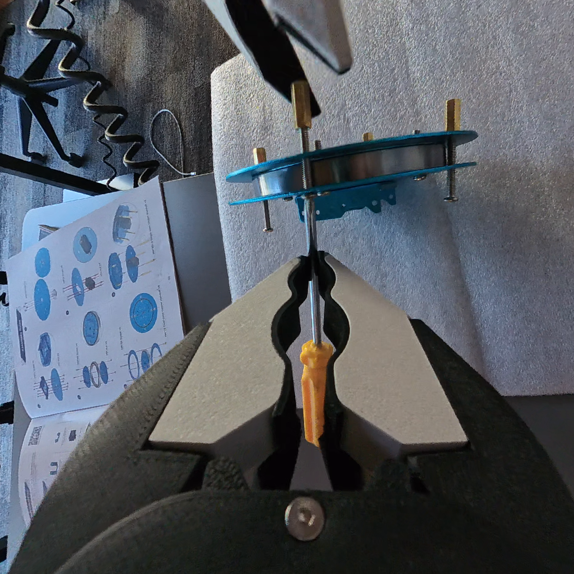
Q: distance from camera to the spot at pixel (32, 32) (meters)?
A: I'd estimate 0.391 m.
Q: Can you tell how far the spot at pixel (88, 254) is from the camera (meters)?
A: The spot at pixel (88, 254) sits about 0.386 m away.
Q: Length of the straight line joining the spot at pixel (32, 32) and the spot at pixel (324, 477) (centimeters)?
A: Roughly 53.8 cm.
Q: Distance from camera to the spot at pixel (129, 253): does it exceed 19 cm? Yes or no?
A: yes
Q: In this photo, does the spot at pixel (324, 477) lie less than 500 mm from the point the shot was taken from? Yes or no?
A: yes
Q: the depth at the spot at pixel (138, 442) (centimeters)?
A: Looks like 6.8 cm.
